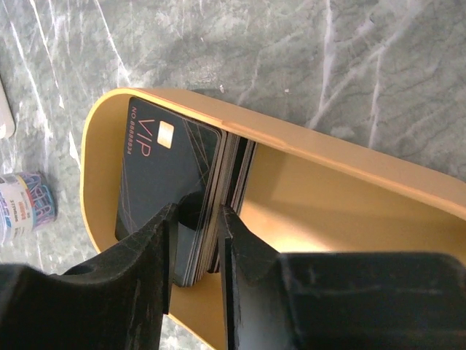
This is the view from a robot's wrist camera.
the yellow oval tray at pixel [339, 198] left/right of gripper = Right.
